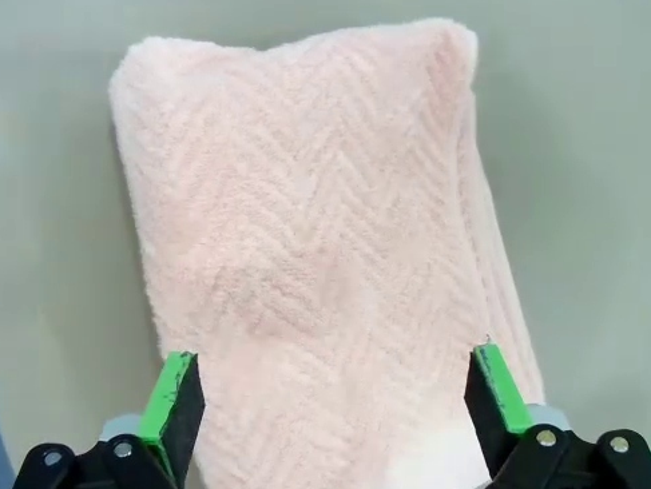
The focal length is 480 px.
[request] From this vantage point, how far off is point (183, 261)? Round it.
[reply] 20cm.
[request] Point (281, 282) vs point (604, 152), which is nearer the lens?
[reply] Point (281, 282).
[request] Depth to point (197, 251), please. Round it.
[reply] 21cm.
[request] Estimate the camera's range to point (43, 8). Round it.
[reply] 22cm.
[request] What's the distance from my viewpoint to point (18, 437)? Round it.
[reply] 20cm.
[request] Say how far point (18, 437) is from point (285, 197). Round it.
[reply] 19cm.
[request] Can you tell if point (285, 197) is more than 16cm away from the camera? Answer yes or no.
[reply] Yes.
